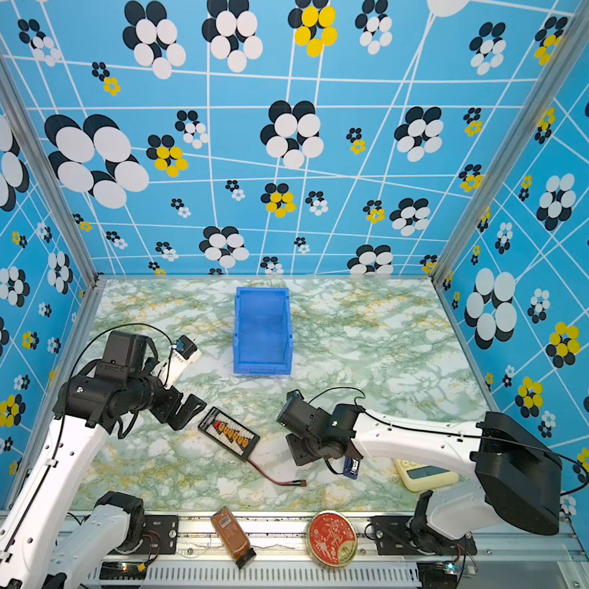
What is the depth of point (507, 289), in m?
0.952
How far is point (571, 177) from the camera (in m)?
0.757
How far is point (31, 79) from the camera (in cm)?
80.5
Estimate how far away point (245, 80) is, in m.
0.812
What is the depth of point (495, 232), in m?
0.977
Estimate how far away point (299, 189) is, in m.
1.015
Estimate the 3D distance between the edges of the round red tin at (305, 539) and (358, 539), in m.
0.105
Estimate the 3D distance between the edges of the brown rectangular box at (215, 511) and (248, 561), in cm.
10.8
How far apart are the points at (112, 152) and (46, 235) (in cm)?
29.8
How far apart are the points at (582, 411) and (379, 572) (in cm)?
52.8
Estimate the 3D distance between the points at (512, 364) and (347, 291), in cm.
47.9
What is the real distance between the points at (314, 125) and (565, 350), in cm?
75.6
